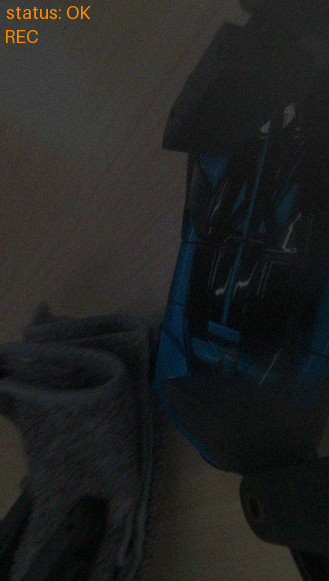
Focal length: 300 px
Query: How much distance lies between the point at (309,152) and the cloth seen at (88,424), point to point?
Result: Roughly 11.3 cm in a straight line.
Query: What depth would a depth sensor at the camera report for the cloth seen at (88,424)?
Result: I'd say 11.2 cm.
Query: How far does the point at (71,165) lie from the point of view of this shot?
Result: Approximately 18.8 cm.
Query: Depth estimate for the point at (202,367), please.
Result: Somewhere near 10.3 cm.
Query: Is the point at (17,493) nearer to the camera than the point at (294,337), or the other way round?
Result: Should be the point at (294,337).
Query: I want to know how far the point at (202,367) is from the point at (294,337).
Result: 3.6 cm or so.
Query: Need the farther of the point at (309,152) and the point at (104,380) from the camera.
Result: The point at (104,380) lies farther out.
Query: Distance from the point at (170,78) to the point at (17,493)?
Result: About 34.1 cm apart.
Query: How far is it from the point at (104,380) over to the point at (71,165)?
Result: Just about 13.9 cm.
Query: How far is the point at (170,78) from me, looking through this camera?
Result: The depth is 14.0 cm.
